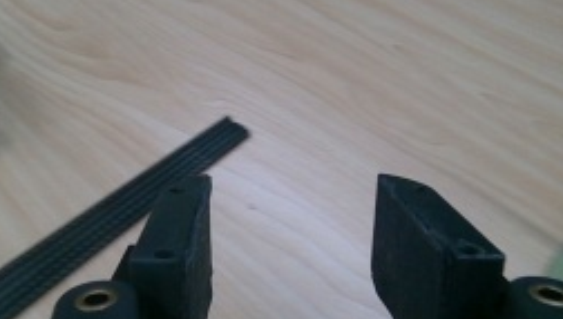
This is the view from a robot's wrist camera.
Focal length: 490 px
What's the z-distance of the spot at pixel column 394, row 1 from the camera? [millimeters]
422 millimeters
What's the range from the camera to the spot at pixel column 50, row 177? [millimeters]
294 millimeters
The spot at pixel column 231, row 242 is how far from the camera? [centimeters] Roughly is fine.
27 centimeters
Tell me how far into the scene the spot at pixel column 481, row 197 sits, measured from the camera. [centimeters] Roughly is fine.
29 centimeters
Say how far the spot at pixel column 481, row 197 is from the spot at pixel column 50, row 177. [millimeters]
263 millimeters
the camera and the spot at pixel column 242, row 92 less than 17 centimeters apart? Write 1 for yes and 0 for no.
0
